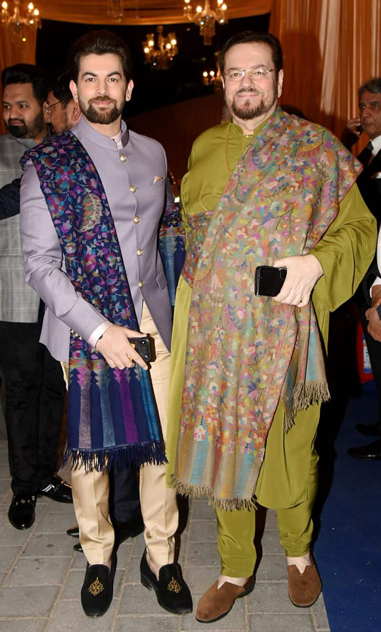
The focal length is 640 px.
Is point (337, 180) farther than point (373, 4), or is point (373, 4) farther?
point (373, 4)

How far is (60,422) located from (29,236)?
4.15 feet

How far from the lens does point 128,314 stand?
1.91 meters

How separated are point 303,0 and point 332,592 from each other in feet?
13.2

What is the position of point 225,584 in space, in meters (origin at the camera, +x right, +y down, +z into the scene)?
(0.12, 0.89, 2.11)

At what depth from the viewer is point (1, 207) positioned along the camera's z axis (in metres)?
2.41

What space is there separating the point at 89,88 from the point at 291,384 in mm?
1066

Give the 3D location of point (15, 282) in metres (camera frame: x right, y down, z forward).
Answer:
(-0.71, -0.14, 2.58)

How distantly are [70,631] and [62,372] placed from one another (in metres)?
1.08

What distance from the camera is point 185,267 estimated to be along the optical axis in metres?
2.07

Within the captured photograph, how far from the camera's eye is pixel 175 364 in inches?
81.7

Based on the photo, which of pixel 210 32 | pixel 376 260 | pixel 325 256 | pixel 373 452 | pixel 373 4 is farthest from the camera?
pixel 210 32

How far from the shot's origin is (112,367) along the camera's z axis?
186 centimetres

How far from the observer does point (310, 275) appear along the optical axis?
1812 mm

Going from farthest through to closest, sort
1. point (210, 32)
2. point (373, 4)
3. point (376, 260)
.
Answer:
point (210, 32) > point (373, 4) > point (376, 260)

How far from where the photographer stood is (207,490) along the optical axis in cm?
202

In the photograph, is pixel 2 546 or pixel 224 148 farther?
pixel 2 546

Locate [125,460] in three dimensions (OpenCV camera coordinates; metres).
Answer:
(-0.21, 0.46, 2.02)

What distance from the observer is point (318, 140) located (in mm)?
1875

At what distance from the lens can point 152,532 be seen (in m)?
2.14

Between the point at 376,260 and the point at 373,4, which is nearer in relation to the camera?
the point at 376,260

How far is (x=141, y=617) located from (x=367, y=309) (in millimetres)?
1472

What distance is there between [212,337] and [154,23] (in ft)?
15.4
